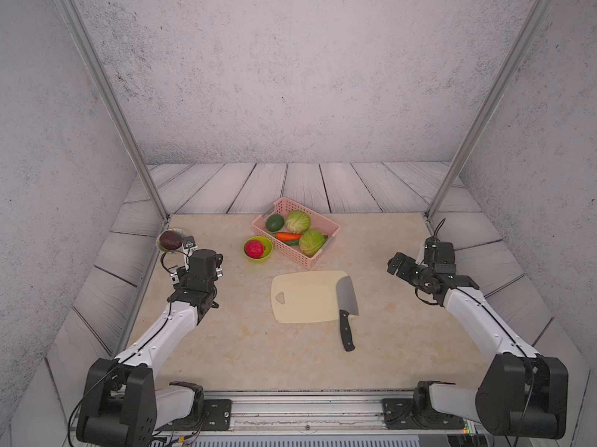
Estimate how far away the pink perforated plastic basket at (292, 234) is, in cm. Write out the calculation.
Endpoints: (278, 259), (305, 208)
Real size ≈ 24.3 cm
Size in pixels = √((305 − 278)² + (259 − 208)²) = 58 px
Focal length ≈ 280 px
Depth = focal length × real size ÷ size in pixels = 280 × 24.3 ÷ 58 = 117.3 cm
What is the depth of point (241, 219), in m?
1.24
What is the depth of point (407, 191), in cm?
117.8
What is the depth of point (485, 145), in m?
0.94
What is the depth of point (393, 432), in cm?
72.1
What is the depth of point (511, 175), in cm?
83.7
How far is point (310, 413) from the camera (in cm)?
75.7
